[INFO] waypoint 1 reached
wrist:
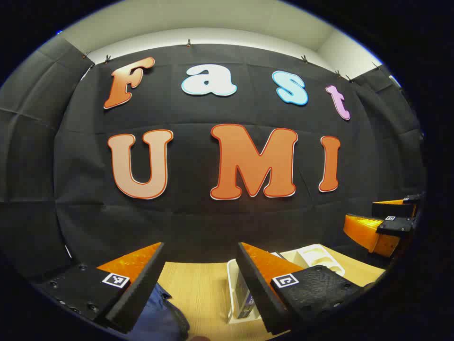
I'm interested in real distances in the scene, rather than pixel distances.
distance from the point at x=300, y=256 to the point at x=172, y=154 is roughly 63.8 cm
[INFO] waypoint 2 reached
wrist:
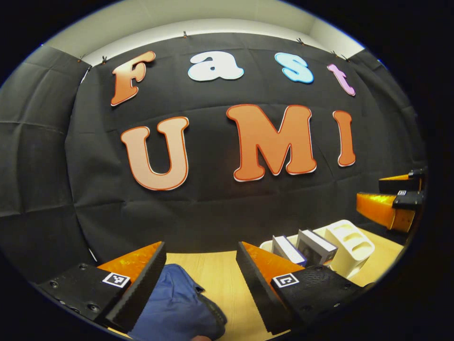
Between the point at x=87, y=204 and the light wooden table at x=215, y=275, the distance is 67.4 cm.
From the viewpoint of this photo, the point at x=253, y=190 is 59.0 cm away.
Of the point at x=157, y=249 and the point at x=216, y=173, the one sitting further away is the point at x=216, y=173.
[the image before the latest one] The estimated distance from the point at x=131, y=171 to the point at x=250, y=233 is 59.4 cm.
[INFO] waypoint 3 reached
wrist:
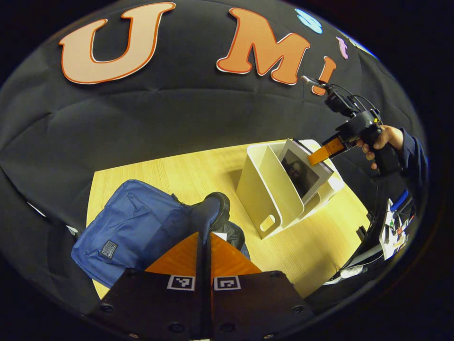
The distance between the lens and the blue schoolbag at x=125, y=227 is 25.8 cm.
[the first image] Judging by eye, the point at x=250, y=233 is 61.7 cm from the camera.
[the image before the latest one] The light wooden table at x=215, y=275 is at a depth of 47.2 cm.
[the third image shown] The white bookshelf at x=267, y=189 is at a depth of 35.5 cm.
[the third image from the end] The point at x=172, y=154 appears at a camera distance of 54.3 cm.
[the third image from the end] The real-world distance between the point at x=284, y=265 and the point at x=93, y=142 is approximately 79.8 cm.
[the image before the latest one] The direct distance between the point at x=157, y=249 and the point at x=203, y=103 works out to 56.8 cm.
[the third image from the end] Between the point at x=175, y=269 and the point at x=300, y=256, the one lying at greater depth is the point at x=175, y=269.
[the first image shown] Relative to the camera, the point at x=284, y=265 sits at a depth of 8.6 cm.
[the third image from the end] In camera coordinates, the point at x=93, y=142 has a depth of 48.2 cm.
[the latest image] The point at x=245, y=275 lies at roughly 6.7 cm from the camera.
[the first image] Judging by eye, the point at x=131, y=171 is 52.7 cm from the camera.
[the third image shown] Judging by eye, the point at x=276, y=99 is 53.9 cm from the camera.
